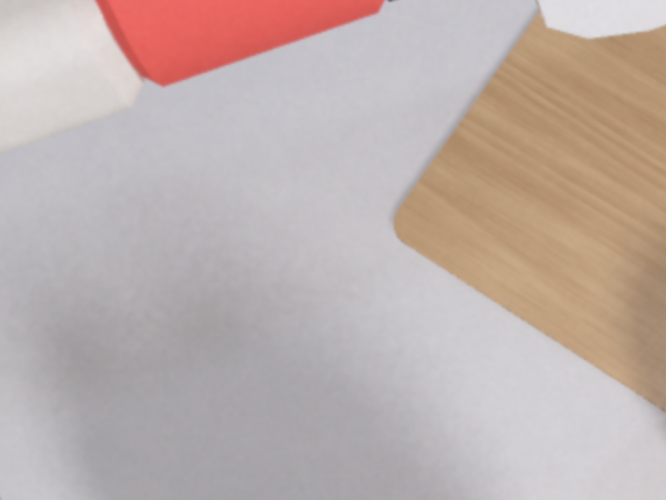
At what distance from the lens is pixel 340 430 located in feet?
1.801

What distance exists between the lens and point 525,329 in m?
0.554

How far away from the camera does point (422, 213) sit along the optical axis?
1.870ft

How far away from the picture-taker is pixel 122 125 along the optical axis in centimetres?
59.6
